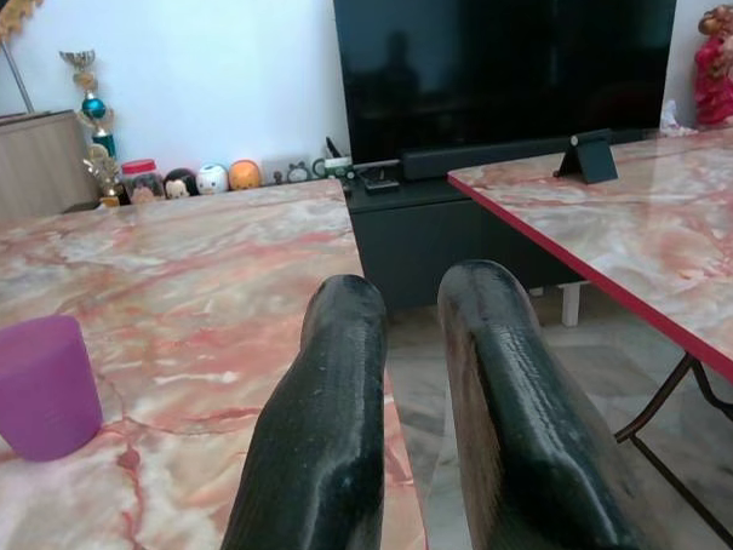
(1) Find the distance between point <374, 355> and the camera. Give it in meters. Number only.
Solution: 0.076
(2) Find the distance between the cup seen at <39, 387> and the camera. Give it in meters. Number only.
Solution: 0.295
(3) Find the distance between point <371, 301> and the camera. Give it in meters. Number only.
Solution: 0.093
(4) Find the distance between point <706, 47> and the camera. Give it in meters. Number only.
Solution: 1.465
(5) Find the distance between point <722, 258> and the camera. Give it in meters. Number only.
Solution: 0.466
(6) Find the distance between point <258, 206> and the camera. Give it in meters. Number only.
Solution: 0.849
